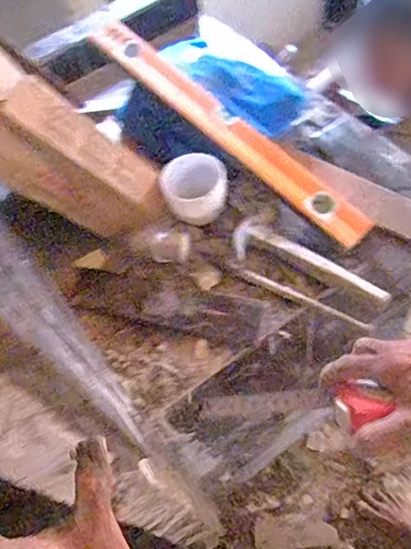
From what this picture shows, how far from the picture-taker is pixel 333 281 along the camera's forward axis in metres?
0.719

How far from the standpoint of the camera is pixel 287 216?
0.799 metres

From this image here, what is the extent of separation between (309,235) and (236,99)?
0.994 feet

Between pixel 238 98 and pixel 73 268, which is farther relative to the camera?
pixel 238 98

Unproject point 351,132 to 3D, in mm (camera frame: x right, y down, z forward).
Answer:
(254, -247, 883)

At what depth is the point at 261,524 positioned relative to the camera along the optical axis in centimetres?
124.4

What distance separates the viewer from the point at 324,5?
81.88 inches

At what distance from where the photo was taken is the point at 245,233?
2.515 feet

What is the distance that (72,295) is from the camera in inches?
30.09

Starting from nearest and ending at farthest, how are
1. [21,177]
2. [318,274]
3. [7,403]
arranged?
[7,403], [21,177], [318,274]

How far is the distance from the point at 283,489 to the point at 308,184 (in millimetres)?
853

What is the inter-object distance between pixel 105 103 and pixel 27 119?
39.2 cm

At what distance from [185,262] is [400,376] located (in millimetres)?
441

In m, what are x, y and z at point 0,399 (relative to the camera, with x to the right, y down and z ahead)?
(-0.135, 0.082, 0.322)

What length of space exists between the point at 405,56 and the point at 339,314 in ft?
2.320

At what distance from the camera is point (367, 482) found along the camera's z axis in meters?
1.270

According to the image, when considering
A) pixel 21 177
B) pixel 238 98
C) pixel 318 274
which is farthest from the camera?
pixel 238 98

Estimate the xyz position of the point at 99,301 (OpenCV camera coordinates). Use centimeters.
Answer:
(-16.3, 4.1, 76.4)

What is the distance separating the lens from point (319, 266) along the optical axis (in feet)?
2.363

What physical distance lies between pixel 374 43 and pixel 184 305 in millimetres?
760

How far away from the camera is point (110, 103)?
96.1 cm

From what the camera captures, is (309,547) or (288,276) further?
(309,547)

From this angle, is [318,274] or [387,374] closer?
[387,374]
